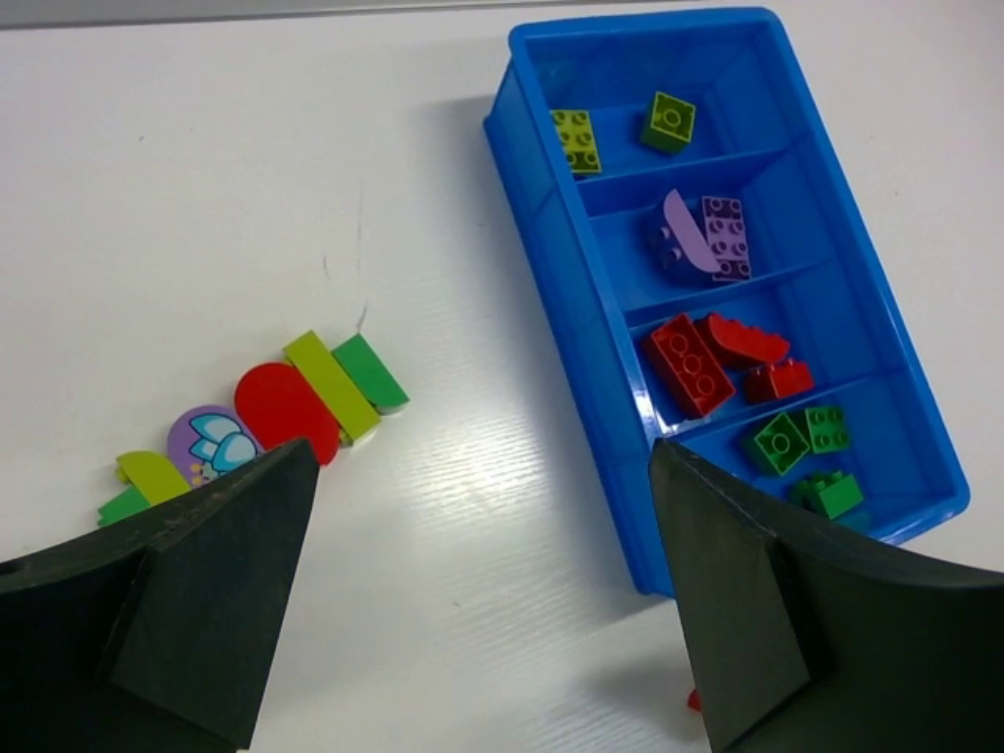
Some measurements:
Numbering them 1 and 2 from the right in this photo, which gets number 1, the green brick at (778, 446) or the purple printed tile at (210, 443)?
The green brick

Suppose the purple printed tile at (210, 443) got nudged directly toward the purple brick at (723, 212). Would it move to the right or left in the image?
Right

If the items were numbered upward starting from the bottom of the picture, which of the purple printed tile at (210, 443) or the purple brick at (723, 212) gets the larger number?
The purple brick

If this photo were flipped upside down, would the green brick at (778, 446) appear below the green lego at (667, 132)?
No

